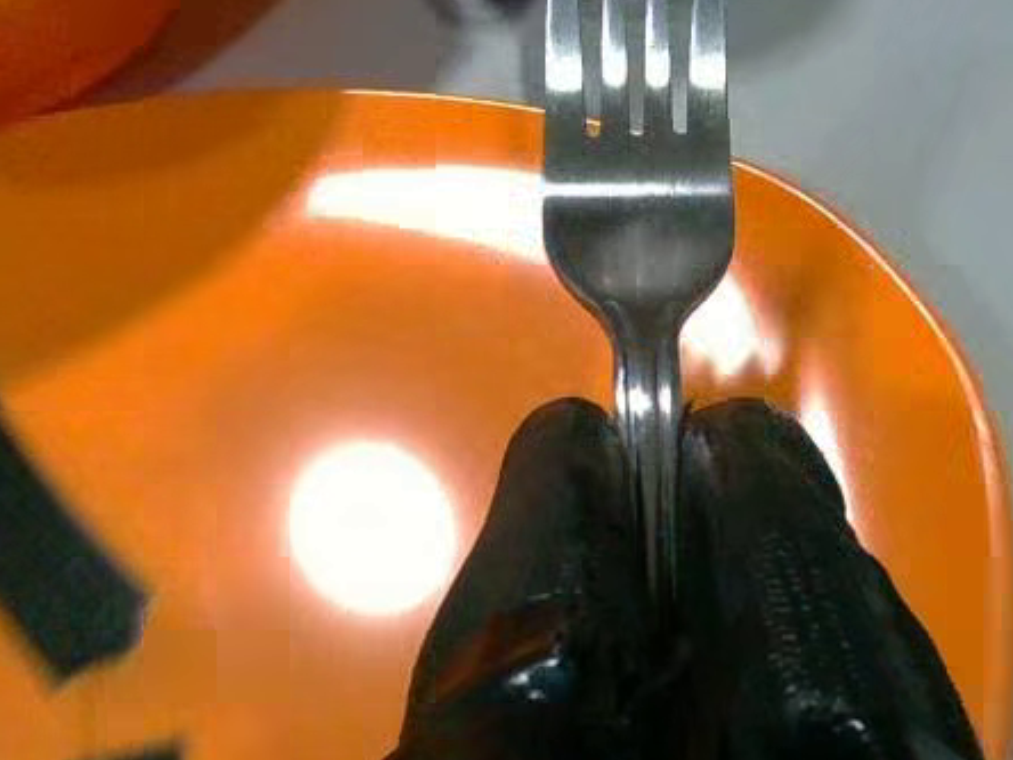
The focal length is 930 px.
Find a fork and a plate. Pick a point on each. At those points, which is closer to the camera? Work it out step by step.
Fork: pixel (639, 192), depth ≈ 11.6 cm
Plate: pixel (258, 327), depth ≈ 16.6 cm
Depths: 11.6 < 16.6
Answer: fork
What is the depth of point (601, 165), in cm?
11.7
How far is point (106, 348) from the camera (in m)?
0.168
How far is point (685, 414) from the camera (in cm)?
10.4
